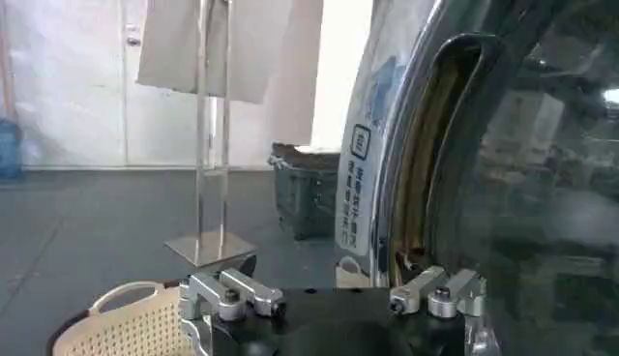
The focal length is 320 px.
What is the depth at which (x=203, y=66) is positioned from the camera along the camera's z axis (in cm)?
121.9

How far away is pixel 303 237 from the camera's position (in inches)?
62.14

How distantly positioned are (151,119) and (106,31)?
72.9 cm

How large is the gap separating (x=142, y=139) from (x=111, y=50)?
73.0 centimetres

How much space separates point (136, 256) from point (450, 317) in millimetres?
1410

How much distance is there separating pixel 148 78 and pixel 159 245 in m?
0.70

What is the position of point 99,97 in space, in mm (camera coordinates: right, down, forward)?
(-1734, -704, 2568)

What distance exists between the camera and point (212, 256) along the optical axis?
4.396 feet

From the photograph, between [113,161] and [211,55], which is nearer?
[211,55]

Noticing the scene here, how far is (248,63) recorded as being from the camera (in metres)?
1.32

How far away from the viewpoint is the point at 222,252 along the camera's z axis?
139.4cm

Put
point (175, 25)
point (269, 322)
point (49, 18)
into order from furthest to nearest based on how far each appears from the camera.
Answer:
point (49, 18)
point (175, 25)
point (269, 322)

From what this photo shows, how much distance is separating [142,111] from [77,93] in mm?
466

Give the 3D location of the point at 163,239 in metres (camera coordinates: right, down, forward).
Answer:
(-0.691, 0.254, 1.475)

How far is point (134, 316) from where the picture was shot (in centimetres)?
62.3

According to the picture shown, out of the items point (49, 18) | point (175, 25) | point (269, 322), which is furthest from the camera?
point (49, 18)

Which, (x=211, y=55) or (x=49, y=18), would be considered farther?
(x=49, y=18)

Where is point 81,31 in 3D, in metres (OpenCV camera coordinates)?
(-1.779, -1.172, 2.433)

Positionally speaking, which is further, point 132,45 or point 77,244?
point 132,45

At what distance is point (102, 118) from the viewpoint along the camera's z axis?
8.544 feet

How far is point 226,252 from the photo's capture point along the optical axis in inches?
55.11

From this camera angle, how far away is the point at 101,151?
265.0 cm

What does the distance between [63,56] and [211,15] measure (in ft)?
6.56
